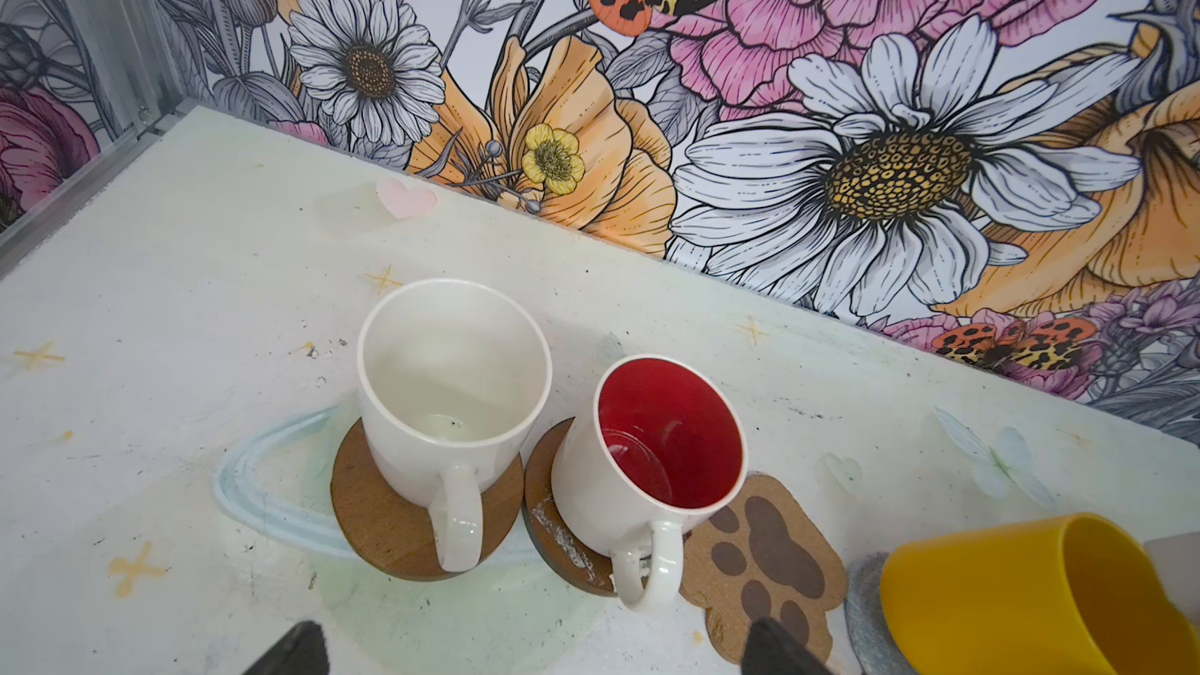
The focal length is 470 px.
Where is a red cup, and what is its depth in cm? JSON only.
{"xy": [610, 499], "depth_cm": 23.0}
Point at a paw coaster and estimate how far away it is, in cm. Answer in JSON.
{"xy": [764, 558], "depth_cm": 31.1}
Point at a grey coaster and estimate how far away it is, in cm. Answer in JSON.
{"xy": [866, 631], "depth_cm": 30.3}
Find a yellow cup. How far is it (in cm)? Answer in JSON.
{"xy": [1040, 615], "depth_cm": 22.0}
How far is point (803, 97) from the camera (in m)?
0.364
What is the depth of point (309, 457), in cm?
27.5
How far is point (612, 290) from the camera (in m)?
0.421
